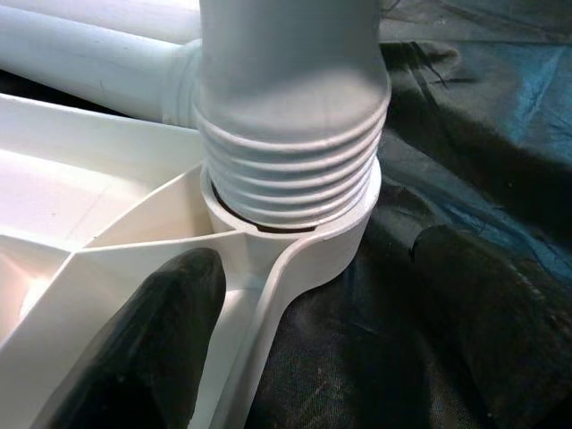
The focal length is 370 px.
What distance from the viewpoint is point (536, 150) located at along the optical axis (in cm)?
17.1

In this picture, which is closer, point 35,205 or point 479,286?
point 479,286

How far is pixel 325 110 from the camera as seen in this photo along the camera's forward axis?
0.076 meters

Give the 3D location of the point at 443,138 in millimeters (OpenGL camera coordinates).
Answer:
(78, 38, -184)

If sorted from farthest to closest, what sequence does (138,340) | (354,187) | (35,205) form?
(35,205) → (354,187) → (138,340)

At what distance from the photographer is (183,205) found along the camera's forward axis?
0.423 feet

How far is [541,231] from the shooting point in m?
0.151

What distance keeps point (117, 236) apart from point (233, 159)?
0.179 ft

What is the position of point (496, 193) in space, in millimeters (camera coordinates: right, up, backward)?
(93, 9, -164)

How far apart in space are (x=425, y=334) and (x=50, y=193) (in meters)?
0.170

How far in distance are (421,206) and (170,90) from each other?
4.81 inches

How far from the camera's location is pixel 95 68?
172 millimetres

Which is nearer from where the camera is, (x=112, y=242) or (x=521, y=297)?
(x=521, y=297)

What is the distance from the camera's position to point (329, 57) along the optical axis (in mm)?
72

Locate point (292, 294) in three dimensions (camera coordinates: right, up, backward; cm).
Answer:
(0.0, -2.6, -11.8)

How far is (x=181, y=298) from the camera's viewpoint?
2.83 inches

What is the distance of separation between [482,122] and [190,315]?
0.177m

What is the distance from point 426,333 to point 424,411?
0.080ft

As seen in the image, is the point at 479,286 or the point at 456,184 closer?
the point at 479,286

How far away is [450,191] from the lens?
6.48 inches

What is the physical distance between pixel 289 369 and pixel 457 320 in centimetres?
5.8

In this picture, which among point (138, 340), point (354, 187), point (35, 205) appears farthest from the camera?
point (35, 205)

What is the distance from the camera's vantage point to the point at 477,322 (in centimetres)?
7.5
